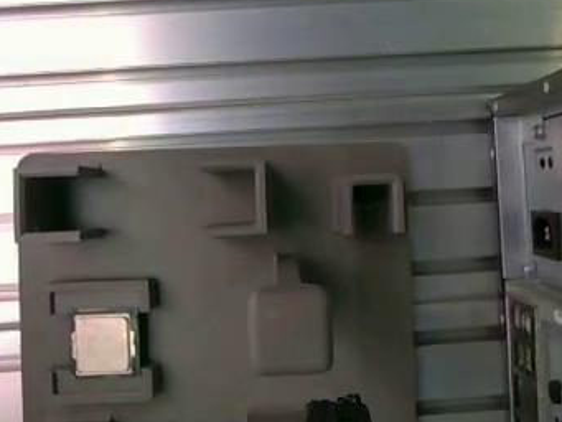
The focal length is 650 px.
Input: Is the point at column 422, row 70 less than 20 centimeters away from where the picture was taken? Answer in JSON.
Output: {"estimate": false}
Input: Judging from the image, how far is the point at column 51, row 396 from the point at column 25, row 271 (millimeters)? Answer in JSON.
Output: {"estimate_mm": 70}
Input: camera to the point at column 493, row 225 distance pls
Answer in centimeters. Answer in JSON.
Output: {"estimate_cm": 37.4}
